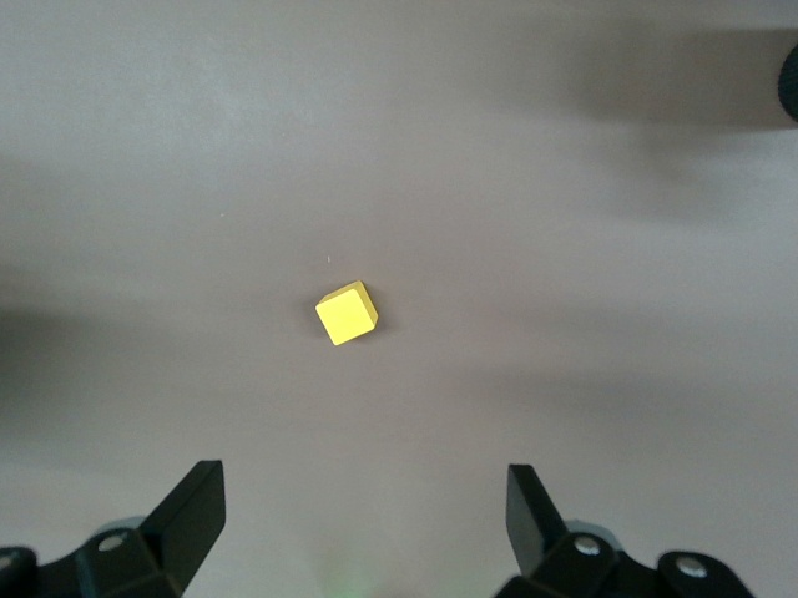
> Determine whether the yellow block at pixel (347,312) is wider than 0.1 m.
No.
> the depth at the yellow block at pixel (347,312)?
51.9 cm.
